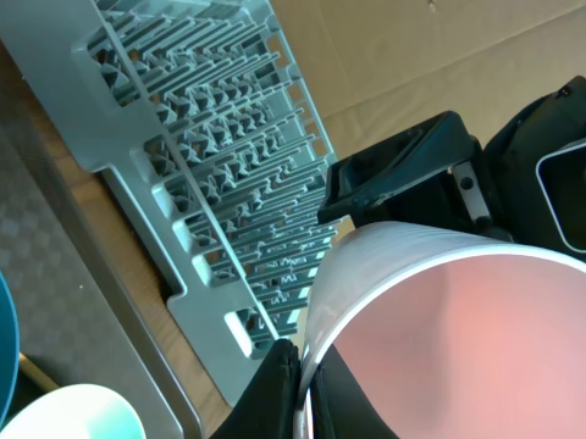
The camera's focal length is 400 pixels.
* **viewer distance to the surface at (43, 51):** 339 mm.
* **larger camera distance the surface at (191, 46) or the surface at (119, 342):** The surface at (191, 46).
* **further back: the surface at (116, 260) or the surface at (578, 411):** The surface at (116, 260).
